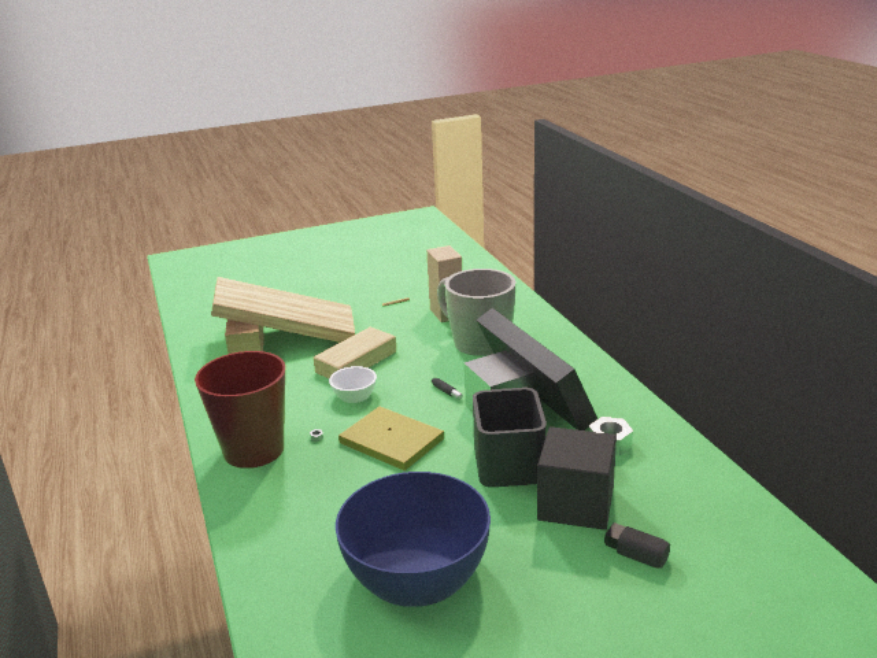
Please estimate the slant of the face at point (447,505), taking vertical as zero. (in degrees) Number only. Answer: 20
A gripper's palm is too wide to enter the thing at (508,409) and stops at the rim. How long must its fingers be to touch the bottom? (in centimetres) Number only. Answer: 5.9
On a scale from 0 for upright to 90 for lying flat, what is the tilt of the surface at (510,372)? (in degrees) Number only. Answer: 89
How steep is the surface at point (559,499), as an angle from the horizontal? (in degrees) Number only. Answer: 90
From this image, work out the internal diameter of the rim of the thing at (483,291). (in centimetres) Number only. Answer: 7.9
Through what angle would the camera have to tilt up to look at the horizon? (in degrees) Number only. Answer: 27
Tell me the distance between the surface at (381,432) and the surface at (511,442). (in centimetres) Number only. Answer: 16.4
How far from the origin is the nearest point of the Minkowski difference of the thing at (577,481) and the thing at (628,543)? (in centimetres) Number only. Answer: 1.0
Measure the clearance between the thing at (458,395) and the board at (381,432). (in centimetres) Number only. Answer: 6.7
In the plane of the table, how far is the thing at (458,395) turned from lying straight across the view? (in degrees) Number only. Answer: 51
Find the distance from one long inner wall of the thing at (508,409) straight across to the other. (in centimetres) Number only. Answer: 5.9
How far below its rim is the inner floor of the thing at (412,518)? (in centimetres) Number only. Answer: 4.9
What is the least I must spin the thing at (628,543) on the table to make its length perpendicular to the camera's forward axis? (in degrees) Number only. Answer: 34
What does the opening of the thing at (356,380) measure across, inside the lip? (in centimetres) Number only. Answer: 5.0
